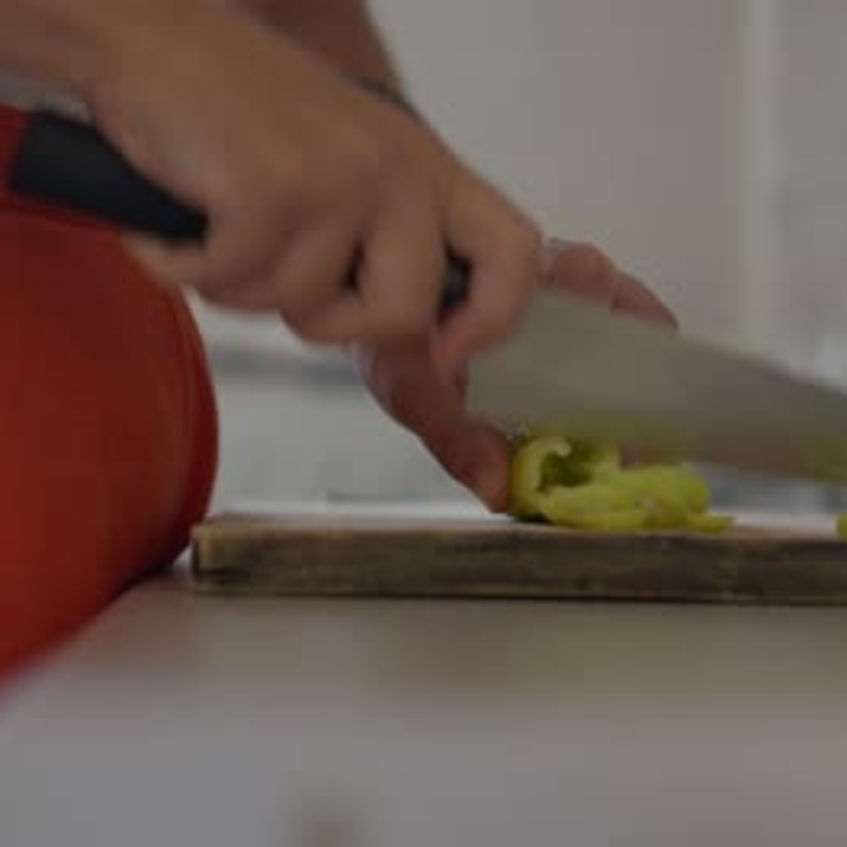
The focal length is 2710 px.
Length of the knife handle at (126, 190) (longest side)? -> 13.4 cm
